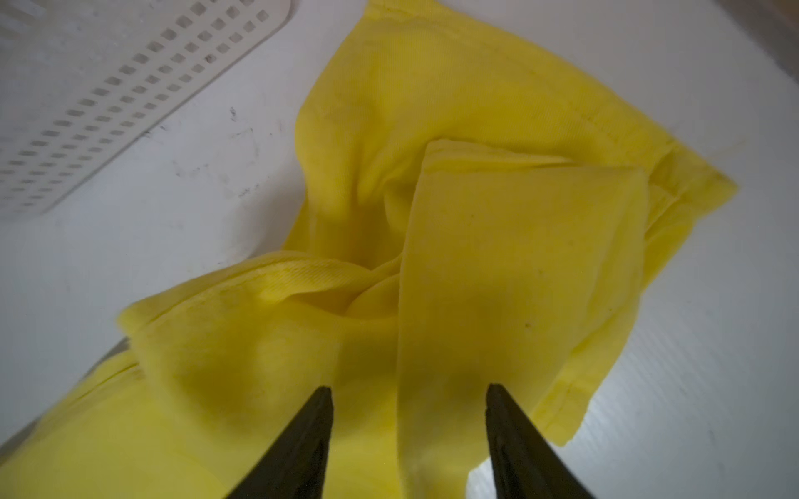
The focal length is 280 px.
Fingertips to the white perforated basket near [104, 63]: how far?
Answer: 22.2 cm
